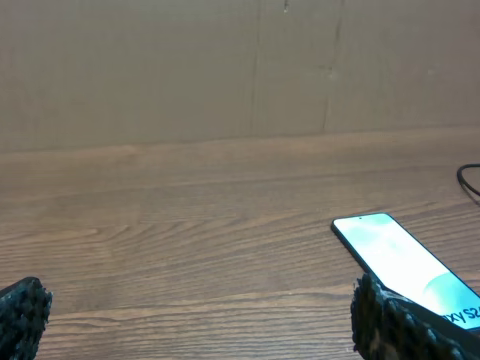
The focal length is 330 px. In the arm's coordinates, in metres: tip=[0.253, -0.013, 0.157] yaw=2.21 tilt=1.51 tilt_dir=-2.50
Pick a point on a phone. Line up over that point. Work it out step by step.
Phone: at (413, 270)
Going straight down, the gripper lands: below the picture
Offset right in the picture ≈ 0.203 m
Offset up in the picture ≈ 0.164 m
Picture right, in the arm's axes = (cos(yaw), sin(yaw)) = (cos(2.21), sin(2.21)) = (-0.597, 0.803)
Picture up, in the arm's axes = (-sin(yaw), cos(yaw)) = (-0.803, -0.597)
Move = offset right × picture right + offset up × picture up = 0.203 × (-0.597, 0.803) + 0.164 × (-0.803, -0.597) = (-0.253, 0.065) m
New position = tip + move = (0.253, -0.013) + (-0.253, 0.065) = (0.000, 0.052) m
Distance to move = √((-0.253)² + 0.065²) = 0.261 m
Lined up to begin with (within 0.02 m)? 0.261 ≥ 0.02, so no
